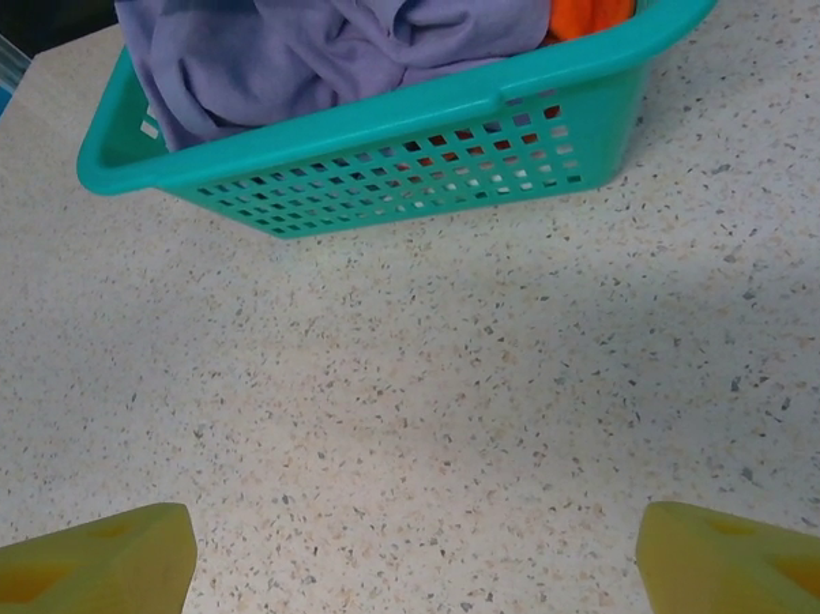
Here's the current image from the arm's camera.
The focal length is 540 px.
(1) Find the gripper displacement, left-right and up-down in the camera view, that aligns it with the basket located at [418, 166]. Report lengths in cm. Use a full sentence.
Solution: The gripper is lined up with the basket located at [418, 166] once it moves 0.3 cm right and 3.6 cm up.
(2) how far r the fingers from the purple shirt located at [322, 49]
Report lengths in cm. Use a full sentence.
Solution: The straight-line distance between the gripper tips and the purple shirt located at [322, 49] is 23.3 cm.
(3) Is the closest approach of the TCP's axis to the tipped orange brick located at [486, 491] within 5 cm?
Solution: I don't see any tipped orange brick in this image.
